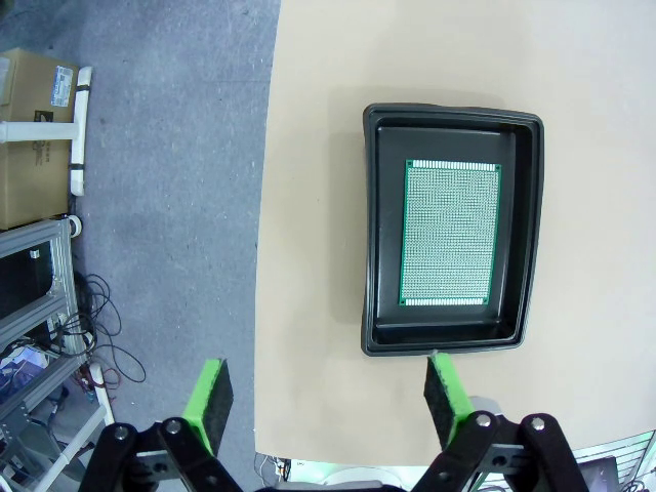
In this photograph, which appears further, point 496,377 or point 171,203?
point 171,203

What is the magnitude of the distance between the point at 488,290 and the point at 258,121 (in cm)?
99.8

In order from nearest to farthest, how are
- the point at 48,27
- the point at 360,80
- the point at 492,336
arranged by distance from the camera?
1. the point at 360,80
2. the point at 492,336
3. the point at 48,27

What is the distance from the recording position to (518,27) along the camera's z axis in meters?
0.24

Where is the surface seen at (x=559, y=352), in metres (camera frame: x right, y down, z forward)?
(0.232, 0.102, 0.313)

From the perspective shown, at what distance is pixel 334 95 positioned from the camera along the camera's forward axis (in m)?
0.26

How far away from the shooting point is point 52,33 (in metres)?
1.02

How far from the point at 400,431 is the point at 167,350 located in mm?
1251

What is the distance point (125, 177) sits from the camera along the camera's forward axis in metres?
1.18

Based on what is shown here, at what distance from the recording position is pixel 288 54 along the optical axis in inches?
10.09

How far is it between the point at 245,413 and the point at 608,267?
143.7cm

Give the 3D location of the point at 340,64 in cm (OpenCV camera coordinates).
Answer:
(0.9, -14.2, 25.7)

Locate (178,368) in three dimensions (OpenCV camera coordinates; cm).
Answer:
(-60.8, 47.7, 136.4)

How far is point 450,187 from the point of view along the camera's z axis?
27.7cm

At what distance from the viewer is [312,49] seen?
255mm

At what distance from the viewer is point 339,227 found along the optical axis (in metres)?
0.29

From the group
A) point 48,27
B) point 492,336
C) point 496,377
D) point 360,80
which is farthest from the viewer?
point 48,27

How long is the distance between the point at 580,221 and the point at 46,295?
1494 millimetres

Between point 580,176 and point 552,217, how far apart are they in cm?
4.7

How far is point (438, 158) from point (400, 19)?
115mm

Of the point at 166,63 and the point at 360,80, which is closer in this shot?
the point at 360,80

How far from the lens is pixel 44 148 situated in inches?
38.34

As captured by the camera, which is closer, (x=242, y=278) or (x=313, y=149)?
(x=313, y=149)
